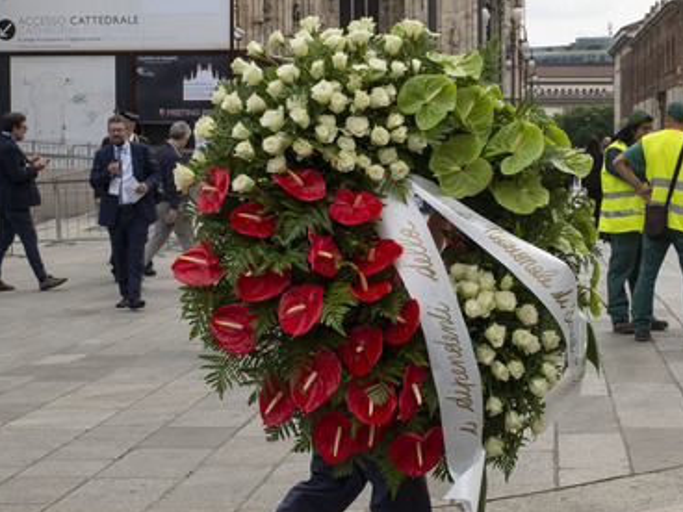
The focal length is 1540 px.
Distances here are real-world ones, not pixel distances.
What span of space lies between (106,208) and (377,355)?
982 cm

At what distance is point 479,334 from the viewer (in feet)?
13.2

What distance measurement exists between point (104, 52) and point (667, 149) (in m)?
17.6

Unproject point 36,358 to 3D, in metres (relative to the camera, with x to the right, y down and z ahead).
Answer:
(-1.98, 0.67, 10.02)

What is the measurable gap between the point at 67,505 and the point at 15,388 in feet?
10.0

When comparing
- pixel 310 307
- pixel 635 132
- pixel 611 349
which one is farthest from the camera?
pixel 635 132

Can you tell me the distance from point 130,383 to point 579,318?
512 centimetres

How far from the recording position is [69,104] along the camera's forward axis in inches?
1076

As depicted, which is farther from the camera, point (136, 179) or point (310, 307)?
point (136, 179)

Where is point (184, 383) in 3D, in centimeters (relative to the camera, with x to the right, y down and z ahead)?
(-91, 74, 895)

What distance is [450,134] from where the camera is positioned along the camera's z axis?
407 cm

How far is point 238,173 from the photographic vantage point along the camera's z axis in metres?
4.04

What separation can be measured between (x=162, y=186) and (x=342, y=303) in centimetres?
1047

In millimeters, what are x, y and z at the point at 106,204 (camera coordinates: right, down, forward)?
(-2040, -442, 13479)

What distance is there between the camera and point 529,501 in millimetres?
5704

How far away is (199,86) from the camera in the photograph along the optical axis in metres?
27.0

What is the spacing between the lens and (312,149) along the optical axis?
3.95 metres

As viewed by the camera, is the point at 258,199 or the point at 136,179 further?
the point at 136,179

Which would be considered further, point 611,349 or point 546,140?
point 611,349

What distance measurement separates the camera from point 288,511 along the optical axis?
13.8 ft

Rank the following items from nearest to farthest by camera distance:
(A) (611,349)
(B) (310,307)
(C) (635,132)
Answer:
(B) (310,307)
(A) (611,349)
(C) (635,132)

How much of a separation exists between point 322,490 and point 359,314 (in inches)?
21.1

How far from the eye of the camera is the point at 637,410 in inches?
303
